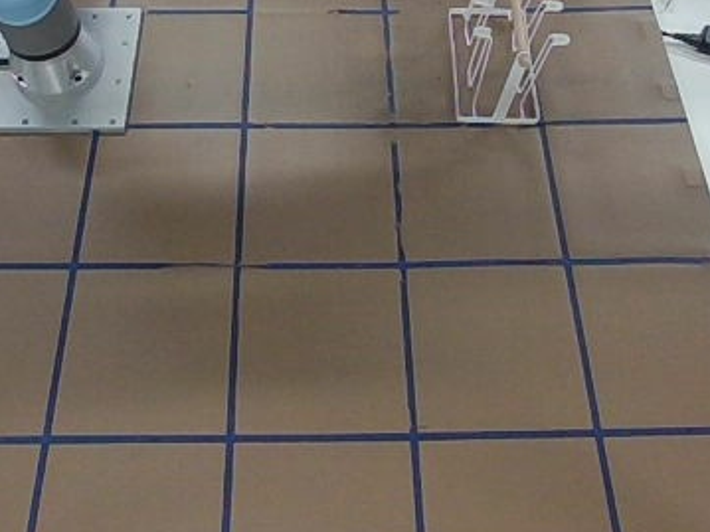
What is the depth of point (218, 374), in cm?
98.4
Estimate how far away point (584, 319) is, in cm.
102.0
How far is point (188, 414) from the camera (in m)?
0.96
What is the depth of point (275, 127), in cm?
118.2
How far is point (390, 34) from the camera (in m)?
1.27
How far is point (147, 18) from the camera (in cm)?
129.0
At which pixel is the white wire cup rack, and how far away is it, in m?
(501, 48), 1.234 m
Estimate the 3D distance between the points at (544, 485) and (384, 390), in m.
0.23
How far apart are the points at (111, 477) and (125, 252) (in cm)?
30.8
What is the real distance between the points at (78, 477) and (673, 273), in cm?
85.9
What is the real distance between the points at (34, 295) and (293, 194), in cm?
40.2
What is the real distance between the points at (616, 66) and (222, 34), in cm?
67.4
